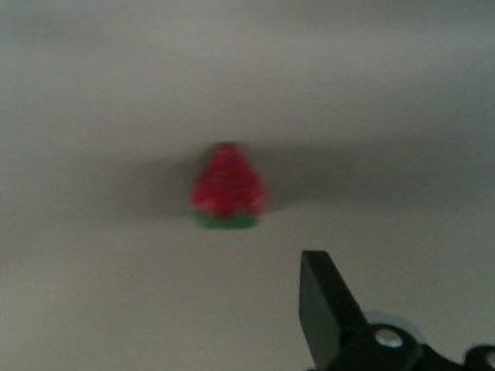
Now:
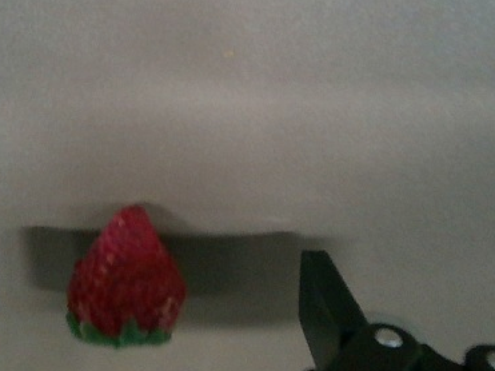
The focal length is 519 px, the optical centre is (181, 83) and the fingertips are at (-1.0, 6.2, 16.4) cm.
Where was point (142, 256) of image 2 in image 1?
[237, 174]
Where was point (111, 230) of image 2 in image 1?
[214, 158]
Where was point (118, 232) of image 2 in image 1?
[219, 160]
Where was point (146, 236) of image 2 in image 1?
[239, 161]
